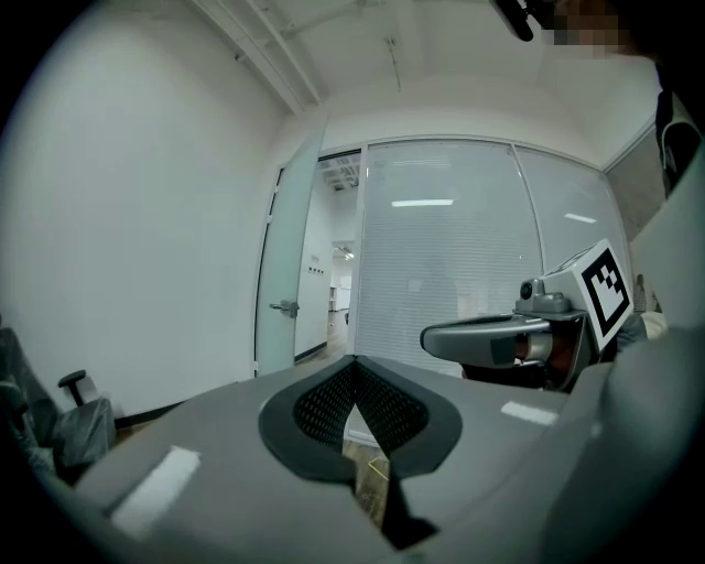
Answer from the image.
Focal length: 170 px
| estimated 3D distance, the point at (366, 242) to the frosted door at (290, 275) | 0.545 m |
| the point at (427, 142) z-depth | 1.008 m |
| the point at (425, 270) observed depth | 0.942 m |
